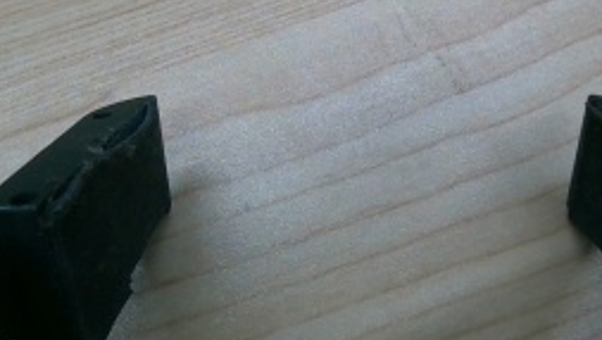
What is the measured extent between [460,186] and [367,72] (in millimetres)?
32

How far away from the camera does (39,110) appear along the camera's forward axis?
113mm

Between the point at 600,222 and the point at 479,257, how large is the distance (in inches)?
0.89

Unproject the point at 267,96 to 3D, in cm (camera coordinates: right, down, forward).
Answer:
(-0.7, -1.6, 11.1)

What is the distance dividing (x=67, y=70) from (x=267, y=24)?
0.045 meters

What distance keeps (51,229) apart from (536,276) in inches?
3.18

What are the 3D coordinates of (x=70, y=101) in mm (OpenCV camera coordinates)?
(-49, -15, 113)

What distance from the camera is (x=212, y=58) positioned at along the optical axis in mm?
115

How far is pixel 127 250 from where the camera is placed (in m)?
0.080

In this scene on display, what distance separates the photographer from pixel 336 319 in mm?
94

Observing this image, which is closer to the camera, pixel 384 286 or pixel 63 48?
pixel 384 286

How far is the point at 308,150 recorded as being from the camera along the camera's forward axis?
0.106 meters

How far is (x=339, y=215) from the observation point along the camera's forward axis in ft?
0.332

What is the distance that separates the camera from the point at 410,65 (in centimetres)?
11.2

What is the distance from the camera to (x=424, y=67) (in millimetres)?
112

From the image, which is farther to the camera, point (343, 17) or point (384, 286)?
point (343, 17)

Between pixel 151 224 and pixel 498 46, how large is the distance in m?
0.083

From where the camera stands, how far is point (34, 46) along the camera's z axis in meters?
0.119

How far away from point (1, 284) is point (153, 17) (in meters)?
0.074

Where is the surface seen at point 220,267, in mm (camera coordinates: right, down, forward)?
(-15, 18, 99)
